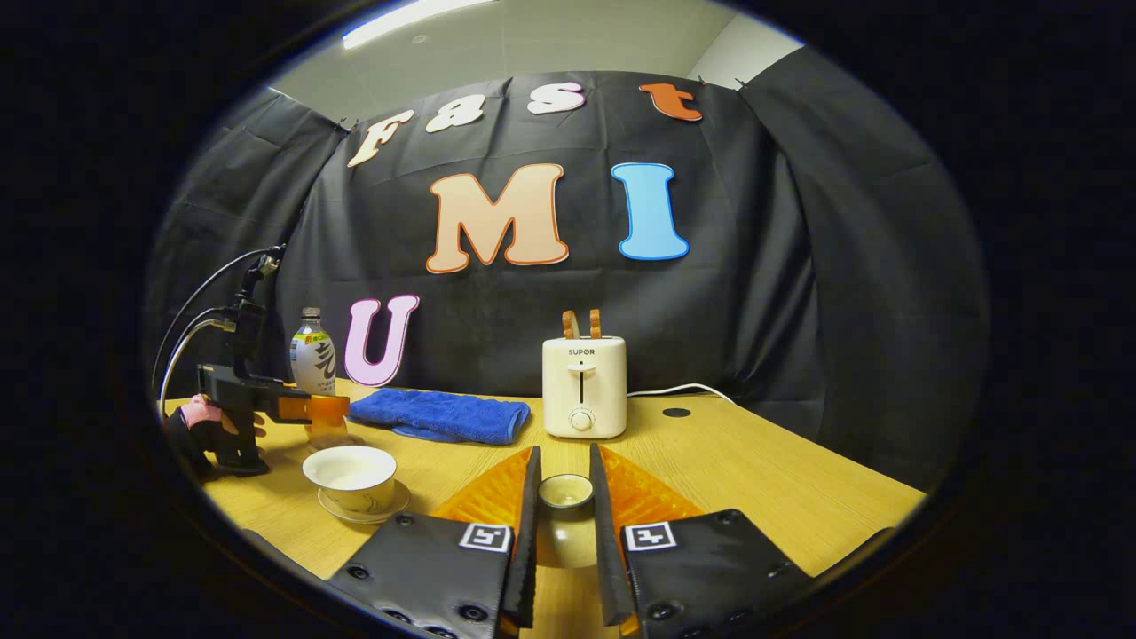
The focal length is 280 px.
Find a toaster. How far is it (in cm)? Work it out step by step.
Pixel: (581, 362)
Edge pixels: (542, 387), (626, 387)
Size in the image = 626 - 542 = 84 px
True size: about 12.8 cm
Distance from the camera = focal length * true size / size in the image = 280 * 12.8 / 84 = 42.7 cm
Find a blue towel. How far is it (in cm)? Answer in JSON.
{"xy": [431, 415], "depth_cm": 41.6}
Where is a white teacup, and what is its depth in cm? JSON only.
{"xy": [365, 489], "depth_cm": 13.7}
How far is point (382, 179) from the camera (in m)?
0.682
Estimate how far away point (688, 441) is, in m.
0.366
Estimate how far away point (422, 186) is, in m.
0.678
